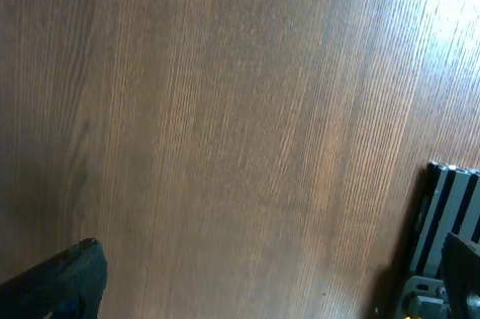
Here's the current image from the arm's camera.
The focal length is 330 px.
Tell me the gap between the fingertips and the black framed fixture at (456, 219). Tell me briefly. Around 0.272 m to the black framed fixture at (456, 219).
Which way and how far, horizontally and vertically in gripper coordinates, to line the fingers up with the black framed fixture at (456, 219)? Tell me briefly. Shift 0.177 m right and 0.120 m down.
